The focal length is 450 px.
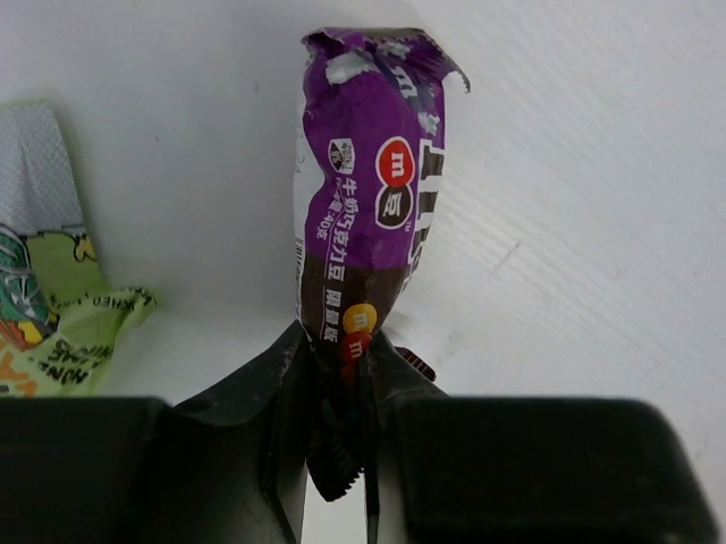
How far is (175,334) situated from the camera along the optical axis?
0.499 feet

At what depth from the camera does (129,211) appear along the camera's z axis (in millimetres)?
138

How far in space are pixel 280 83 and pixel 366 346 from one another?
0.267 ft

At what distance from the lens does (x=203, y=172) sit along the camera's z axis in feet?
0.45

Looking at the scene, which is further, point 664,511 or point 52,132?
point 52,132

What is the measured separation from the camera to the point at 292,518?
87 mm

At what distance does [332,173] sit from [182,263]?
0.07 m

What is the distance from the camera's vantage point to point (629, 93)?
0.14 m

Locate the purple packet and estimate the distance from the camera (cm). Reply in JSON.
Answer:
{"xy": [369, 215], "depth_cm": 9.9}

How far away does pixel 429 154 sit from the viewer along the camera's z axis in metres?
0.10

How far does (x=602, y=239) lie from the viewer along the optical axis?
0.529ft

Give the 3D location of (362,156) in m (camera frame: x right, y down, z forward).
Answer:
(0.002, -0.026, 0.095)

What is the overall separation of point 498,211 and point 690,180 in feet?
0.24

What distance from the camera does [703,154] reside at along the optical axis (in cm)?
15.6

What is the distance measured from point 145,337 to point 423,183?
108 mm

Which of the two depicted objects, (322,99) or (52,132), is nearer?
(322,99)

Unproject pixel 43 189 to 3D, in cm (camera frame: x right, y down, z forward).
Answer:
(-8.8, -2.5, 12.5)

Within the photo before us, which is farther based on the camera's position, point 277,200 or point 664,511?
point 277,200
